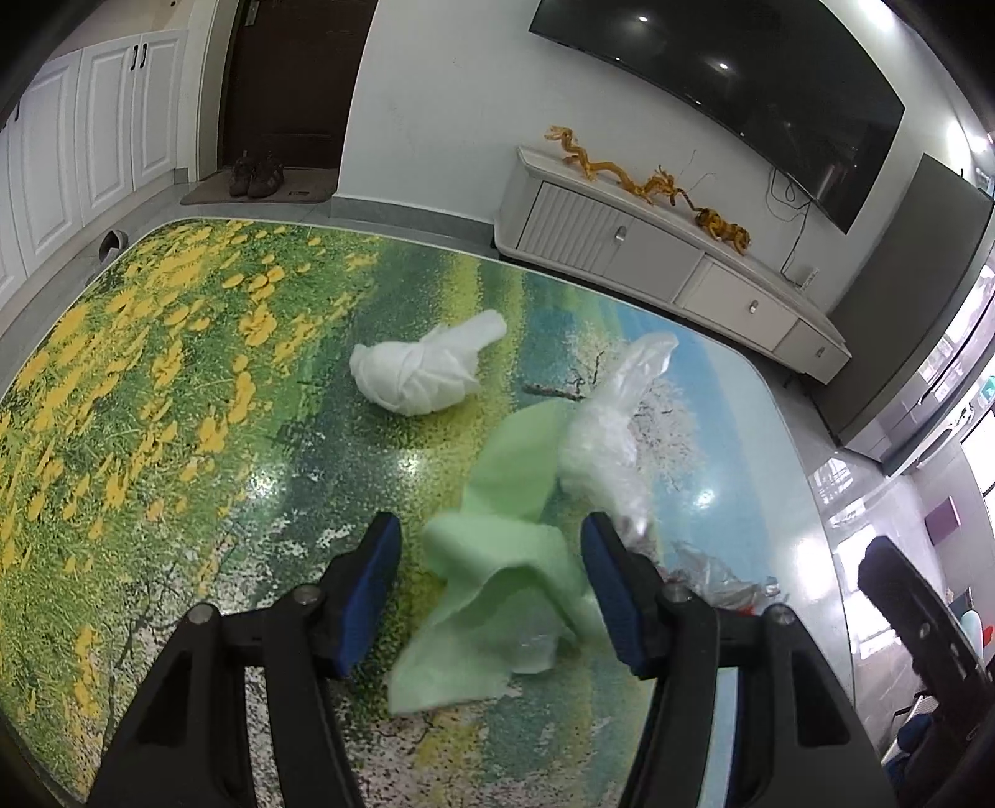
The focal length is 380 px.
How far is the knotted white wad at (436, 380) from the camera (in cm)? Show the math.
Actual size ~ 3.2 cm
Endpoints: (424, 334), (444, 408)
Size in the image = sqrt((444 - 424)**2 + (408 - 334)**2) = 77 px
Depth = focal length * actual size / size in the image = 380 * 3.2 / 77 = 15.8 cm
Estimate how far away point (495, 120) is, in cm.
95.9
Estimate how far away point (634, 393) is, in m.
0.17
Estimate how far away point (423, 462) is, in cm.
15.2
